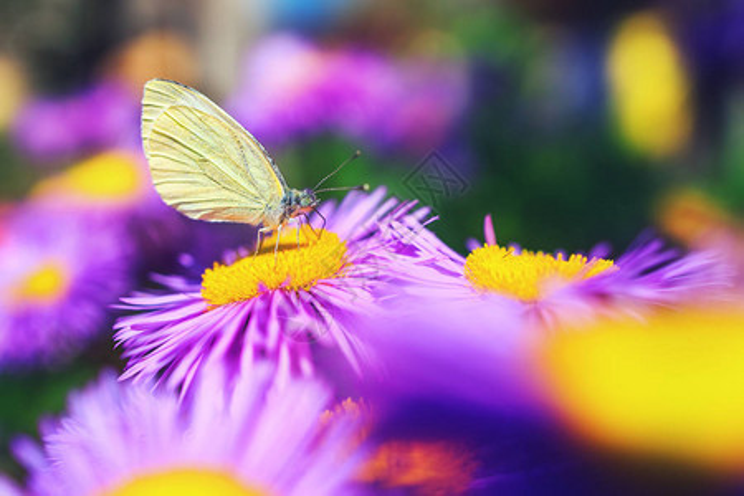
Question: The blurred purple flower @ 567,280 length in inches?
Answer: roughly 1.7 inches

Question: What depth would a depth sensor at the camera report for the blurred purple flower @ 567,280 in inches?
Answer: roughly 5.6 inches

